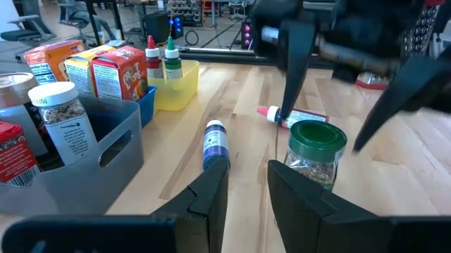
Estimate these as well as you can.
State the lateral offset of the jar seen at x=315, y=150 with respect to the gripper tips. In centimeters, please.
right: 5.5 cm
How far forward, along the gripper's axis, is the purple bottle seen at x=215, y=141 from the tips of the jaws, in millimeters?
185 mm
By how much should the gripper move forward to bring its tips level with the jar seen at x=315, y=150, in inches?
2.3 in
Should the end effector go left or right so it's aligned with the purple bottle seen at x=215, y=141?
left
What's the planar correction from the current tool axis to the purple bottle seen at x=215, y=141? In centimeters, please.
left: 2.7 cm / down: 6.5 cm
